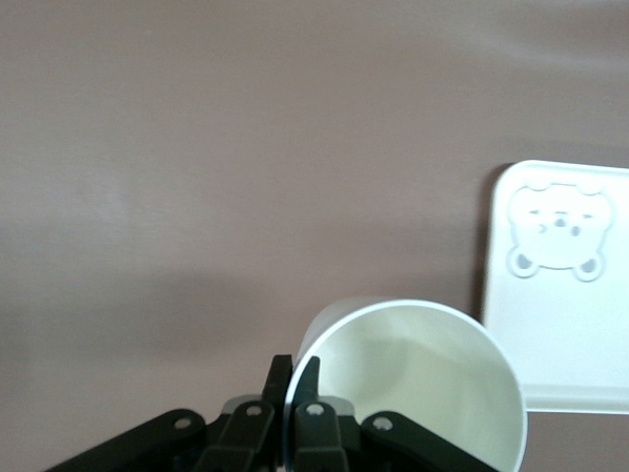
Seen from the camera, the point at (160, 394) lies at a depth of 14 in.
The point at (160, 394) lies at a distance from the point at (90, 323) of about 3 in.
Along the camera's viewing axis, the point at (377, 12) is 14 in out.
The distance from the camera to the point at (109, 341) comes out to 13 in.
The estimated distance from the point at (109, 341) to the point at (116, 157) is 6 in.
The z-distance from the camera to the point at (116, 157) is 13 in.
